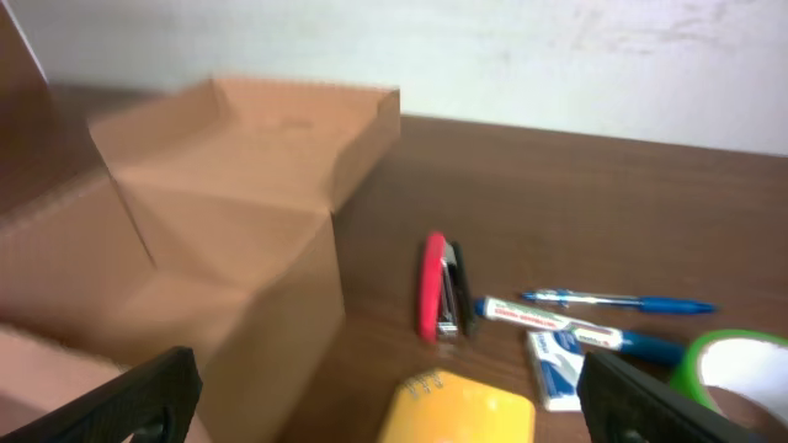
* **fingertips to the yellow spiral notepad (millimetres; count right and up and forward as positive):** 36, -130, 97
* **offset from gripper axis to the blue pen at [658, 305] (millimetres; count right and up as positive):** 203, -113
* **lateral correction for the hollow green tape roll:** right
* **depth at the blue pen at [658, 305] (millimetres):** 301
